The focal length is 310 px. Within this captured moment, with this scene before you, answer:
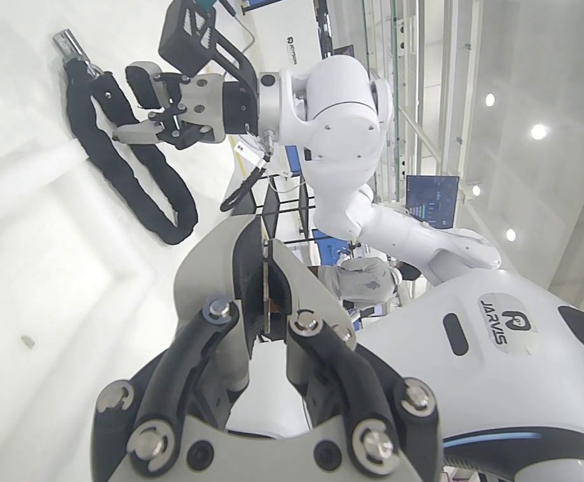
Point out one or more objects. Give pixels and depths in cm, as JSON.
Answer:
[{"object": "small metal key", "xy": [266, 280], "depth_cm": 12.1}]

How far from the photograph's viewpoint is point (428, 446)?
6.5 cm

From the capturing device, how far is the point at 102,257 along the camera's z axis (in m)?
0.281

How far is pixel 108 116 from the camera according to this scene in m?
0.333

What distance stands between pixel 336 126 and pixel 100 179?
0.264m

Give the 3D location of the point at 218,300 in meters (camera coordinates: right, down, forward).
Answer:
(-0.022, 0.018, 0.092)

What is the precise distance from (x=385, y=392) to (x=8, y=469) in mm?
237

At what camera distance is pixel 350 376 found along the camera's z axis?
0.243 ft

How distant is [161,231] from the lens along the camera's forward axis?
1.320 feet

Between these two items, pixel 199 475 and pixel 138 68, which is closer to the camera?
pixel 199 475

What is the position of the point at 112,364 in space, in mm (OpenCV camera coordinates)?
(-190, 131, 302)

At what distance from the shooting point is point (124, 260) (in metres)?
0.287

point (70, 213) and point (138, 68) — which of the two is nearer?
point (70, 213)

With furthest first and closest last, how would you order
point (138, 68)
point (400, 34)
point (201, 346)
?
point (400, 34), point (138, 68), point (201, 346)

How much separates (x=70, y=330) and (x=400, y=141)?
269.88 inches

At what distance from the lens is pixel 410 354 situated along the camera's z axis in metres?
0.476

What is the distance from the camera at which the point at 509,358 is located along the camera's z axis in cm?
39.1

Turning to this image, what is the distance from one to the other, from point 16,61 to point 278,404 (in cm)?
58.5
